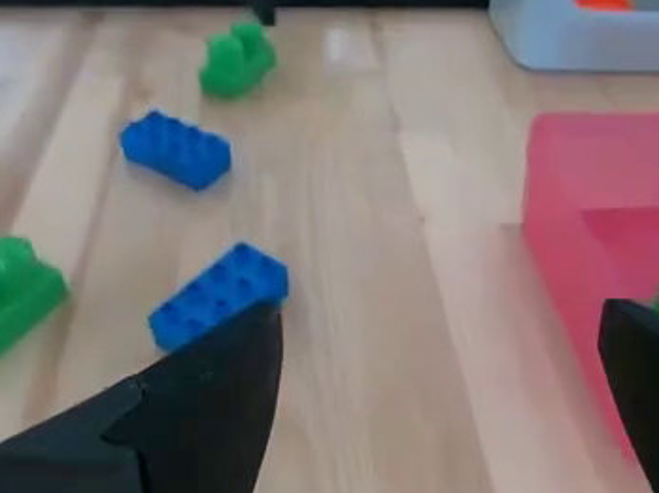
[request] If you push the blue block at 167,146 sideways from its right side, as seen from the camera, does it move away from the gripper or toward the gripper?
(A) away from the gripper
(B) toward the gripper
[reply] (A) away from the gripper
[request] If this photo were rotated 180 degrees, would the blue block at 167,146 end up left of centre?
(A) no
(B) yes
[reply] (A) no
